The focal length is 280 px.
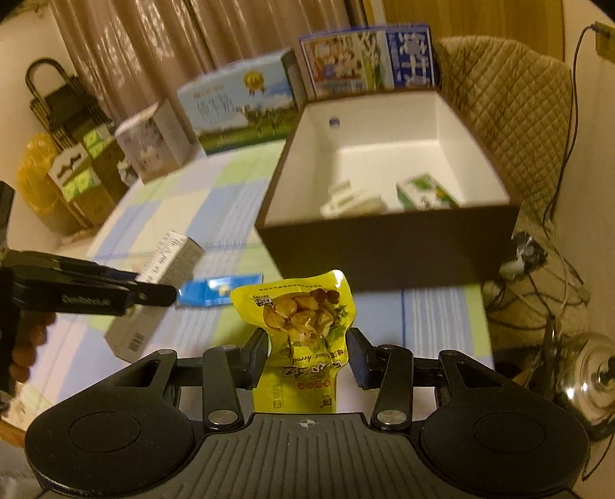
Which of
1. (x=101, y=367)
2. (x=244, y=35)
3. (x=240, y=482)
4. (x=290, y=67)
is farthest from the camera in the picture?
(x=244, y=35)

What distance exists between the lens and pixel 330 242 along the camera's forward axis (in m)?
0.262

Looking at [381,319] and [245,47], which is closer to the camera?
[381,319]

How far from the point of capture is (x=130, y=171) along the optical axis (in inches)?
45.37

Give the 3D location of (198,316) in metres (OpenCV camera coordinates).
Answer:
(-0.144, 0.067, 0.363)

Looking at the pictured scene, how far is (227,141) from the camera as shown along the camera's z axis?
0.653 metres

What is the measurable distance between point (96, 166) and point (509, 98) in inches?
62.12

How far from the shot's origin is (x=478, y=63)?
1.460ft

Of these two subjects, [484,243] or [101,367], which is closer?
[484,243]

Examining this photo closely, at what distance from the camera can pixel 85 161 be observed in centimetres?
120.0

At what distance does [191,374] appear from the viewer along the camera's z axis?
3.30 inches

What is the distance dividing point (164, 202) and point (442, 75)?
69.2 centimetres

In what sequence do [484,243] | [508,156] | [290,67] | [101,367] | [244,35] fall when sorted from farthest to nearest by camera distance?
[244,35]
[508,156]
[290,67]
[101,367]
[484,243]

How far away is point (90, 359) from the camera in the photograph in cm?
35.8

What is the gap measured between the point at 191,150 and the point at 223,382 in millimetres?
849

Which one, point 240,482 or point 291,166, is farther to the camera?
point 291,166

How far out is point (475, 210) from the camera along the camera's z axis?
8.20 inches

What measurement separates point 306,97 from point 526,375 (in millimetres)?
831

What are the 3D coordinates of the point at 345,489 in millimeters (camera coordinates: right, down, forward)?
(7, 38, 38)

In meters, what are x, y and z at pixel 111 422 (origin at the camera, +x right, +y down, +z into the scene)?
(-0.044, 0.035, 0.046)

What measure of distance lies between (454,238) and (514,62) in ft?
1.958

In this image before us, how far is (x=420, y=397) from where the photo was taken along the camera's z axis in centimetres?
22.5

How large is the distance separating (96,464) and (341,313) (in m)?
0.131
